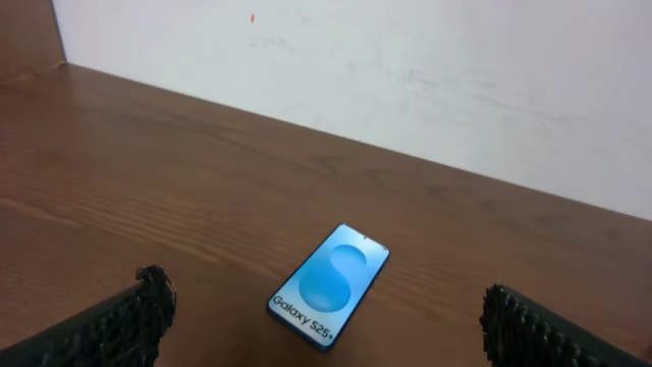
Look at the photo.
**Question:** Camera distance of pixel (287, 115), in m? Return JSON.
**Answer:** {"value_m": 0.619}

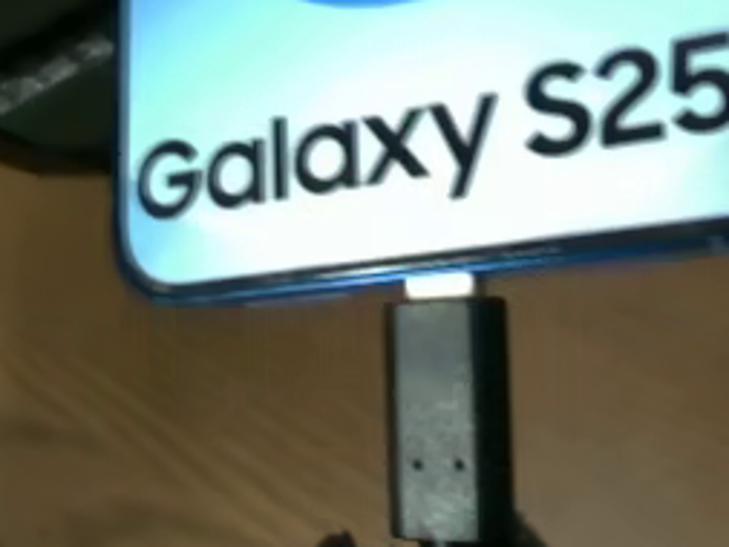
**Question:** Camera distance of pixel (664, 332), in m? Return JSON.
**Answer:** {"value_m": 0.280}

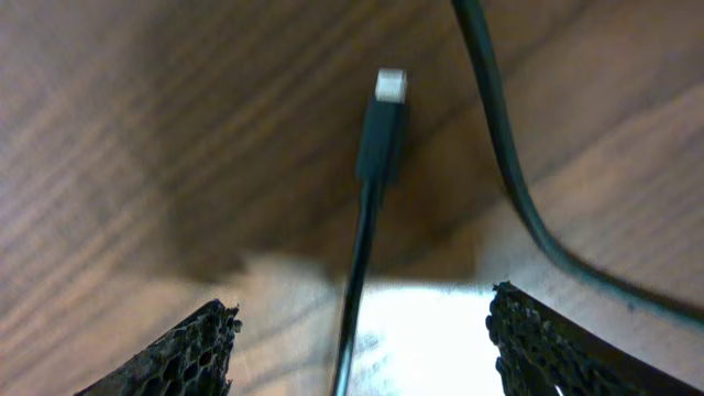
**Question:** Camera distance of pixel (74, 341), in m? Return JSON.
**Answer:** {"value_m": 0.125}

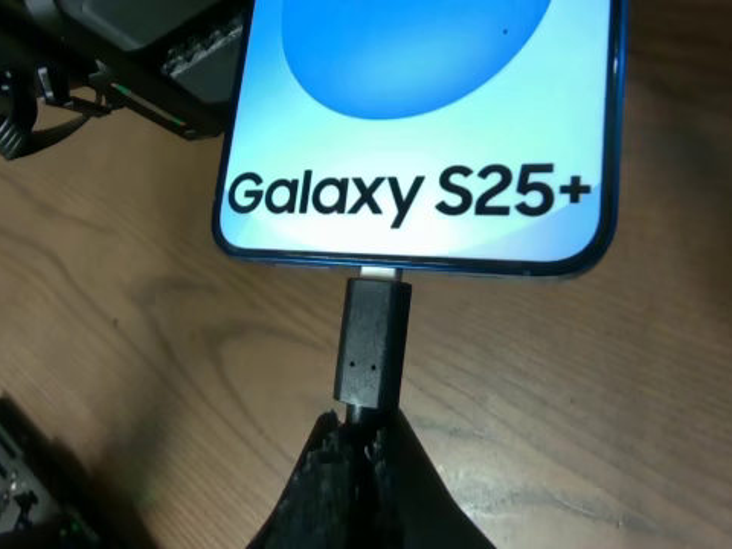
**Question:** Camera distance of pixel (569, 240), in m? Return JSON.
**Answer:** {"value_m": 0.075}

